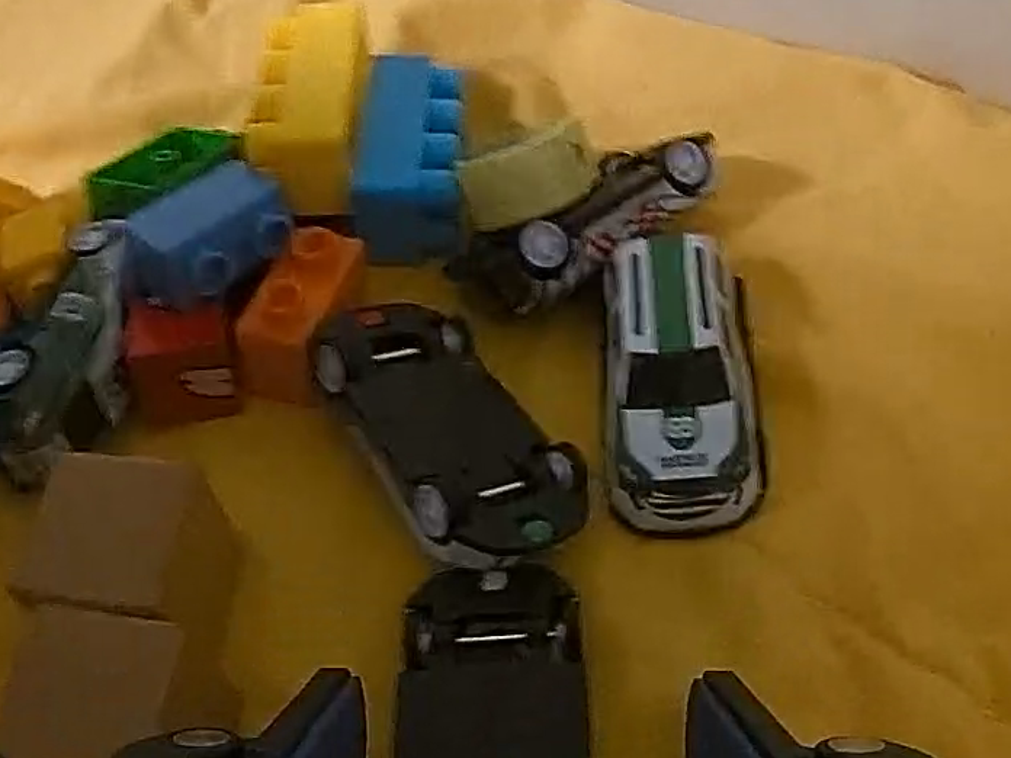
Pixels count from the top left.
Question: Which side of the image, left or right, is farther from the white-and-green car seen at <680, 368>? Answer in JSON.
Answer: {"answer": "left"}

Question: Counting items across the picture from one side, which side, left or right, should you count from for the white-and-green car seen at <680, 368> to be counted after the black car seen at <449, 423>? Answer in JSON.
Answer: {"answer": "left"}

